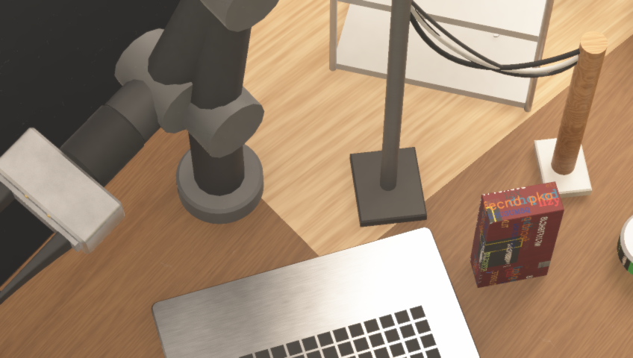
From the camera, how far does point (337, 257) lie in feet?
6.716

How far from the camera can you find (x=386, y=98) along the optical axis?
1912mm

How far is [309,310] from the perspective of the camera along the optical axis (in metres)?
2.013

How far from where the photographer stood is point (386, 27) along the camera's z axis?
2208mm

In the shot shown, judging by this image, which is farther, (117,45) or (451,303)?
(117,45)

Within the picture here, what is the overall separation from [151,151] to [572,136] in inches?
20.62

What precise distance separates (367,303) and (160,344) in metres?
0.249

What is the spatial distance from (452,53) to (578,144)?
0.237 m

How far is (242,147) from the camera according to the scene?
2009mm

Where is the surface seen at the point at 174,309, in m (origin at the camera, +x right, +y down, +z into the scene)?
(-0.168, 0.155, 2.014)

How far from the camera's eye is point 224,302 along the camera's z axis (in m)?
2.018

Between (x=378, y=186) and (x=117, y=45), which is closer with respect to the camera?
(x=378, y=186)

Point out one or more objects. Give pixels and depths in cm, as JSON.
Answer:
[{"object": "box", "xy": [516, 233], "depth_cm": 193.0}]

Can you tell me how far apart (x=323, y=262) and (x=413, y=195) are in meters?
0.143

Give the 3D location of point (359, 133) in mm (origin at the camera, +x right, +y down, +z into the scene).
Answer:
(54, -57, 2144)

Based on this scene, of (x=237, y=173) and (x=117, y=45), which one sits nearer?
(x=237, y=173)

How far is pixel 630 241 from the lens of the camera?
203.2 centimetres

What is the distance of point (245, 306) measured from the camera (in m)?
2.016
